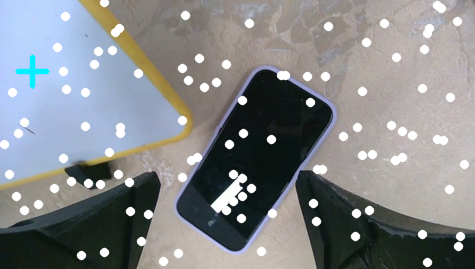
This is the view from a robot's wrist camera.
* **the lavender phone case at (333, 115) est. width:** 8 cm
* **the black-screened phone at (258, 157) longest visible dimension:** 15 cm
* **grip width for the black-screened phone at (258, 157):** 8 cm
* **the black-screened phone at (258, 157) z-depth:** 19 cm
